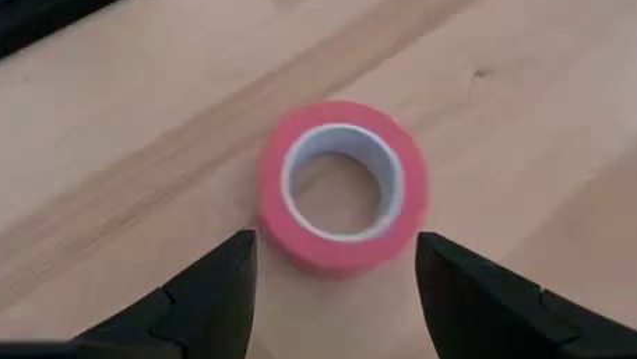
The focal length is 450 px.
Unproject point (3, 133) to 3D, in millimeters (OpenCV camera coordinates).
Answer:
(-123, -18, 170)

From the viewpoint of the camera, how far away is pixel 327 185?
177 mm

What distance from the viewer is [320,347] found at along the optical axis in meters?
0.157

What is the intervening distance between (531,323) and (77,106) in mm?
176

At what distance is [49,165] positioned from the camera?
0.549 ft

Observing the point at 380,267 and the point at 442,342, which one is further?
the point at 380,267

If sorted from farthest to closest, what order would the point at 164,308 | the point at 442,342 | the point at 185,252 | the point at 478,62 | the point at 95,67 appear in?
the point at 478,62 → the point at 95,67 → the point at 185,252 → the point at 442,342 → the point at 164,308

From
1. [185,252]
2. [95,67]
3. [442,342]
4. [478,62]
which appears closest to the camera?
[442,342]

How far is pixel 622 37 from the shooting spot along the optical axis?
219mm

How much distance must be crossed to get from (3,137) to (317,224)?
126 millimetres

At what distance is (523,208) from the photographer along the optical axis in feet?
0.601

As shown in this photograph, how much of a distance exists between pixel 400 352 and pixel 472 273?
0.088 meters

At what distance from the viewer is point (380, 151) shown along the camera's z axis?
0.159 m

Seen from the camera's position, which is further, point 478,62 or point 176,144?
point 478,62

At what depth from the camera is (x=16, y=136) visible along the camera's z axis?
0.170 metres

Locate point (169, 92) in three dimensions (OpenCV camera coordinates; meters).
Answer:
(-0.061, -0.036, 0.183)

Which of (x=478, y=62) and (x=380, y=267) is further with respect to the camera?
(x=478, y=62)

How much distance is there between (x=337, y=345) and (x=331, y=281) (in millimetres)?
22

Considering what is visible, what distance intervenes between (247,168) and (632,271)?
154 millimetres

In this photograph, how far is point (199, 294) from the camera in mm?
71

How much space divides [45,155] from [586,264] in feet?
0.697

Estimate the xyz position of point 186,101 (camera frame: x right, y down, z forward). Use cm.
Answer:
(-5.4, -3.2, 18.3)

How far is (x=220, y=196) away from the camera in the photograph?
0.171 metres
